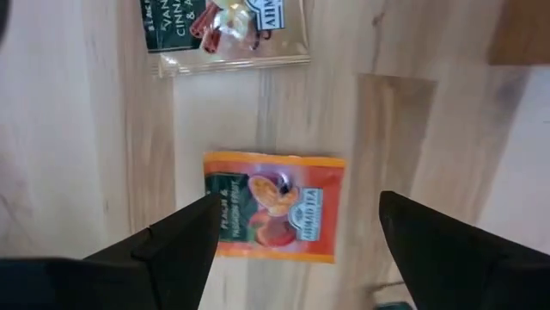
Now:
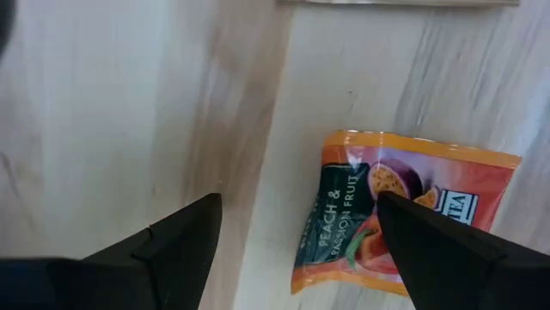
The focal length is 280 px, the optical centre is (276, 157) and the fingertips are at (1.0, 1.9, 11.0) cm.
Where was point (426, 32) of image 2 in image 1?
[262, 83]
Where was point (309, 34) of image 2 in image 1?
[186, 93]
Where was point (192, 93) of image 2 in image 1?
[119, 142]
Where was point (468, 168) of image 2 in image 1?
[315, 170]
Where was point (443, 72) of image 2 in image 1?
[280, 106]
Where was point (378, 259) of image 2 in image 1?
[268, 237]
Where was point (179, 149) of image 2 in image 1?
[118, 176]
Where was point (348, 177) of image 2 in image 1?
[231, 182]
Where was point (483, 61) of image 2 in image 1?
[305, 96]
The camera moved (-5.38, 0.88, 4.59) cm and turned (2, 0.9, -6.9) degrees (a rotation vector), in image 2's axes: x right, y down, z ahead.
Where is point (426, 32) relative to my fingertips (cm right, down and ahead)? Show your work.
In image 1: (262, 83)
Lens distortion: small
With the camera's turn undone = (262, 83) rotated by (-2, -0.9, 6.9) degrees = (266, 92)
Shift in x = 266 - 426 = -160 px
Pixels from centre = 266 - 276 = -10 px
Depth = (focal length * move right - pixels from centre * move ahead) / shift = (280 * (-5.38) - (-10) * 4.59) / (-160) = (-1506.4 - (-45.9)) / (-160) = -1460.5 / (-160) = 9.1 cm
Right of the camera = (x - centre x) * depth / focal length = (426 - 276) * 9.1 / 280 = 4.9 cm
Down from the camera = (y - centre y) * depth / focal length = (32 - 157) * 9.1 / 280 = -4.1 cm
Offset = (right, down, depth) - fingertips = (4.9, -4.1, 9.1) - (1.0, 1.9, 11.0) = (3.9, -6.0, -1.9) cm
Between the fingers? no
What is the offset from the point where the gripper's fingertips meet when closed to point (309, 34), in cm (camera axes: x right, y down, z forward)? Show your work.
In image 1: (186, 93)
Lens distortion: small
With the camera's turn undone = (186, 93) rotated by (-2, -0.9, 6.9) degrees = (190, 92)
Shift in x = 190 - 309 = -119 px
Pixels from centre = 190 - 276 = -86 px
Depth = (focal length * move right - pixels from centre * move ahead) / shift = (280 * (-5.38) - (-86) * 4.59) / (-119) = (-1506.4 - (-394.74)) / (-119) = -1111.66 / (-119) = 9.3 cm
Right of the camera = (x - centre x) * depth / focal length = (309 - 276) * 9.3 / 280 = 1.1 cm
Down from the camera = (y - centre y) * depth / focal length = (34 - 157) * 9.3 / 280 = -4.1 cm
Offset = (right, down, depth) - fingertips = (1.1, -4.1, 9.3) - (1.0, 1.9, 11.0) = (0.1, -6.0, -1.7) cm
Between the fingers? no
